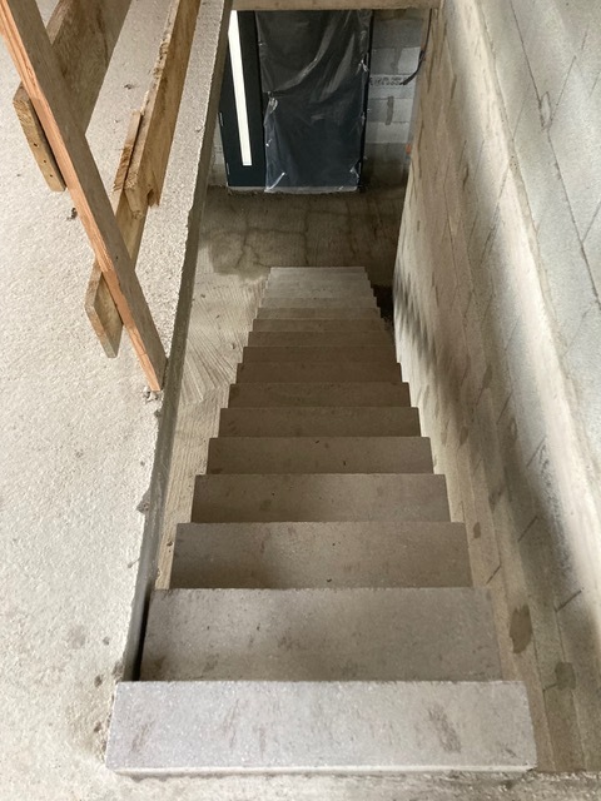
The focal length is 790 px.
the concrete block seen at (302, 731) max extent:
1.06 m
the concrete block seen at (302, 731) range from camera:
1.97 m
